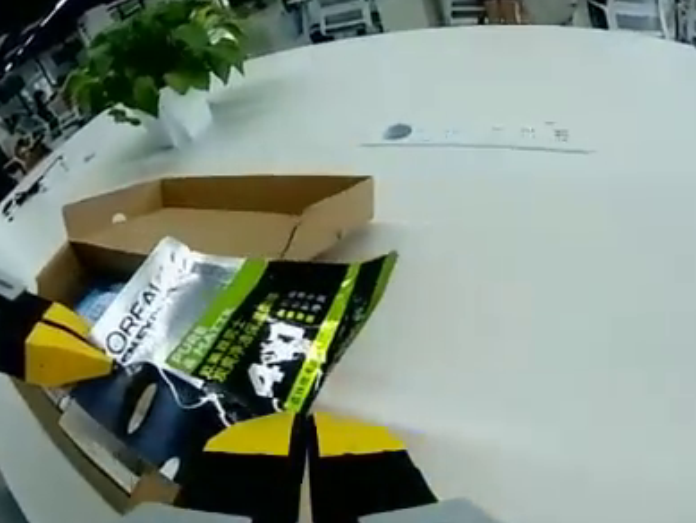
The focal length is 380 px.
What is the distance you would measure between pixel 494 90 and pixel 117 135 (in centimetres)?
106.8

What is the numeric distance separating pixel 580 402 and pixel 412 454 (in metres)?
0.112

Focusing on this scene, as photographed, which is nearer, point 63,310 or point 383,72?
point 63,310

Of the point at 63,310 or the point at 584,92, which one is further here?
the point at 584,92

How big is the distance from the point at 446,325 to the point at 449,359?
28 millimetres

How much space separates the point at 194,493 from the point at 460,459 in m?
0.181

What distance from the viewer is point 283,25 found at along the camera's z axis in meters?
4.196

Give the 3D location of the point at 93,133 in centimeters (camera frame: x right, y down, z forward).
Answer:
(-99.2, -50.7, 118.2)

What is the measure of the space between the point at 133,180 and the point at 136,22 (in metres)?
0.308

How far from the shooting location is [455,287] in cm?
28.4

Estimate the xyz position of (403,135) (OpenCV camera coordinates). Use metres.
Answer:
(0.074, -0.162, 0.467)

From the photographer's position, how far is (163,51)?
1.706 feet

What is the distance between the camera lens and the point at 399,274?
1.009ft

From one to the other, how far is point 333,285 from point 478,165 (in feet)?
0.927

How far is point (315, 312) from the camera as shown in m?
0.164

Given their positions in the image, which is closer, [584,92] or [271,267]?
[271,267]

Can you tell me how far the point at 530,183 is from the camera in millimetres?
341

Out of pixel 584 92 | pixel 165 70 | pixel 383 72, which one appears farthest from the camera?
pixel 383 72

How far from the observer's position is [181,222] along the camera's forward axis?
387 millimetres

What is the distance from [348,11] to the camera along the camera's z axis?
2694 mm

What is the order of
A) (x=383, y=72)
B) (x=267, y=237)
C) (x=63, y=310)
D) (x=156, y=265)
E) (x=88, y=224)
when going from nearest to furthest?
(x=63, y=310)
(x=156, y=265)
(x=267, y=237)
(x=88, y=224)
(x=383, y=72)

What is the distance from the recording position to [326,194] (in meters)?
0.351

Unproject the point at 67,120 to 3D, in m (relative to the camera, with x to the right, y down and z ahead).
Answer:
(-3.990, -2.028, 4.044)
